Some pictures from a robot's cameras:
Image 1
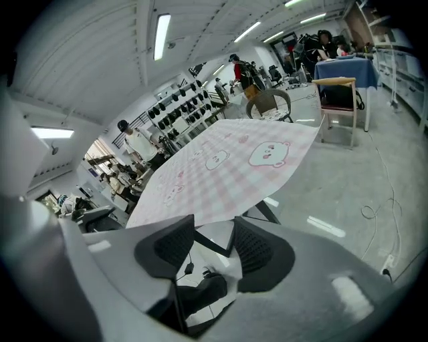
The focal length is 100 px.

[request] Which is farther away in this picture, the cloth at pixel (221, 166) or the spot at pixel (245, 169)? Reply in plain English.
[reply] Between the cloth at pixel (221, 166) and the spot at pixel (245, 169), the object deeper in the scene is the cloth at pixel (221, 166).
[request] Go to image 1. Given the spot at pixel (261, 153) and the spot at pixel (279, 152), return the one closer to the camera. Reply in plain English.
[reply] Between the spot at pixel (261, 153) and the spot at pixel (279, 152), the one more in the foreground is the spot at pixel (279, 152).
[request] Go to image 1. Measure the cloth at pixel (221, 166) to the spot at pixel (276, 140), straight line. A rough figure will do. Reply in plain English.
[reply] The 3D distance between the cloth at pixel (221, 166) and the spot at pixel (276, 140) comes to 15 cm.
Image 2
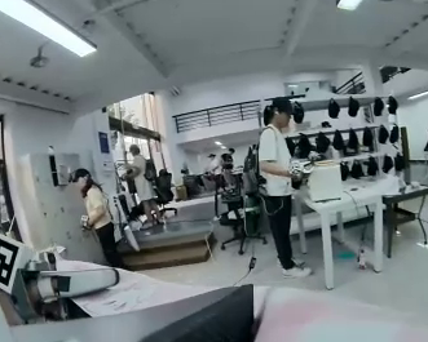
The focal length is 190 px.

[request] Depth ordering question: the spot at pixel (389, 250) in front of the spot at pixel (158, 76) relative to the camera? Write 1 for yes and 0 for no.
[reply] 1
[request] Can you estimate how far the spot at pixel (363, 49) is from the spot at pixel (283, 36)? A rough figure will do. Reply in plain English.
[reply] distance from the spot at pixel (283, 36) to the spot at pixel (363, 49) is roughly 147 cm
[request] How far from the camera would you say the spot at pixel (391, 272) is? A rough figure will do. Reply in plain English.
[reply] Looking through the camera, the spot at pixel (391, 272) is about 108 cm away.
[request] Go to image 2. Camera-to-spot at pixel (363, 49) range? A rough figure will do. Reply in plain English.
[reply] The depth at the spot at pixel (363, 49) is 241 cm.
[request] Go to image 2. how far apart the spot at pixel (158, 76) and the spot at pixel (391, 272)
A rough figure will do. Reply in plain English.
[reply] A straight line from the spot at pixel (158, 76) to the spot at pixel (391, 272) would be 371 cm long.
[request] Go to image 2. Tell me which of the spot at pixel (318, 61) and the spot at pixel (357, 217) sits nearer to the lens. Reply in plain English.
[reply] Of the two, the spot at pixel (318, 61) and the spot at pixel (357, 217), the one nearest the camera is the spot at pixel (357, 217).
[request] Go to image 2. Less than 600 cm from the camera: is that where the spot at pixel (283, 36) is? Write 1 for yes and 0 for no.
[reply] 1
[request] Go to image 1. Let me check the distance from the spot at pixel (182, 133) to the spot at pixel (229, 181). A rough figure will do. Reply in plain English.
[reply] The Euclidean distance from the spot at pixel (182, 133) to the spot at pixel (229, 181) measures 203 cm.
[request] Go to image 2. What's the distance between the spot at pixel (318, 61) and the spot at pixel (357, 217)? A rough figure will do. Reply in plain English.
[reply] The vector from the spot at pixel (318, 61) to the spot at pixel (357, 217) has a length of 246 cm.
